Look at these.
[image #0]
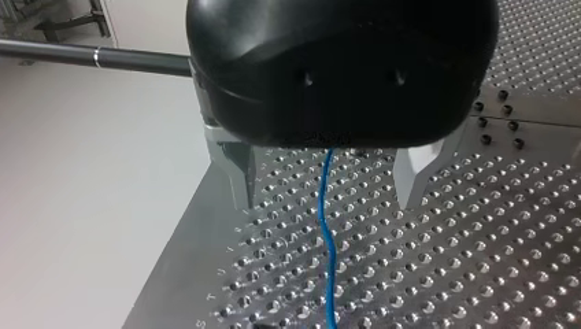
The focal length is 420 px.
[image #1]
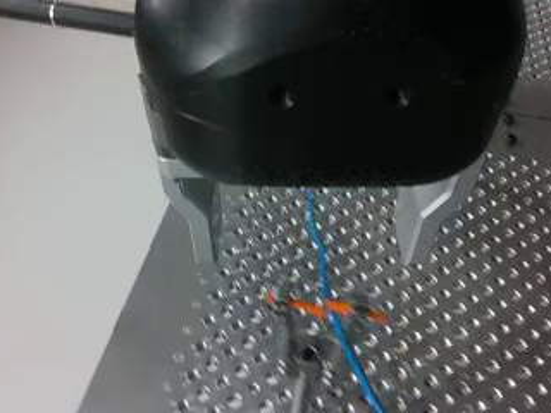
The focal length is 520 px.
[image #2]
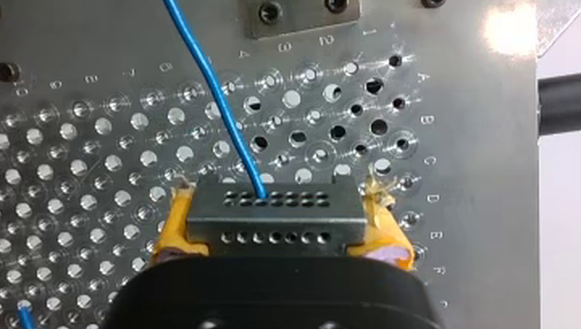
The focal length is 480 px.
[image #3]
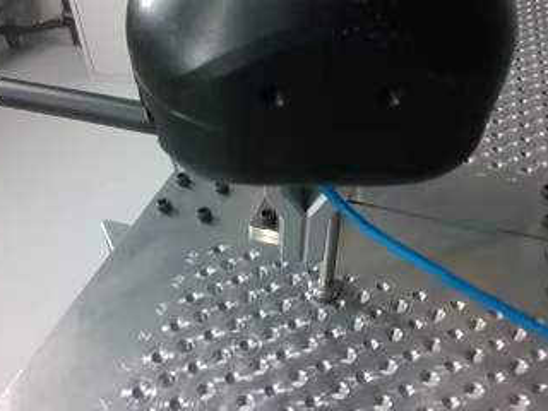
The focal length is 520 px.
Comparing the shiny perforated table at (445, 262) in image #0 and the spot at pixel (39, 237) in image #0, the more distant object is the spot at pixel (39, 237) in image #0.
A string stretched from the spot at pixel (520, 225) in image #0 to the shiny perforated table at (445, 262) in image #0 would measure 0.08 m.
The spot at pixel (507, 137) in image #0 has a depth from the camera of 0.42 m.
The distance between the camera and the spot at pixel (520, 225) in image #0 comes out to 0.33 m.
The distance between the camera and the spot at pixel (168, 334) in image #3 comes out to 0.27 m.
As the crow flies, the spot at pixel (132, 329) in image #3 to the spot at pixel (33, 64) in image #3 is 1.98 m.
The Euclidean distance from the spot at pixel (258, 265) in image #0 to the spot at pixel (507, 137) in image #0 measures 0.28 m.
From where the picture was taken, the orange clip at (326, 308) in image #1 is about 0.37 m away.
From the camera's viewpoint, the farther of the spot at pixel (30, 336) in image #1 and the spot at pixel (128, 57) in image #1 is the spot at pixel (128, 57) in image #1.
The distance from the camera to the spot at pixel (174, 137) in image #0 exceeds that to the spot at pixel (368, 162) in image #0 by 1.14 m.
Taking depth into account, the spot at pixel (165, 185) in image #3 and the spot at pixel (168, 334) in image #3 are 0.13 m apart.
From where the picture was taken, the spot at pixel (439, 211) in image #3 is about 0.34 m away.
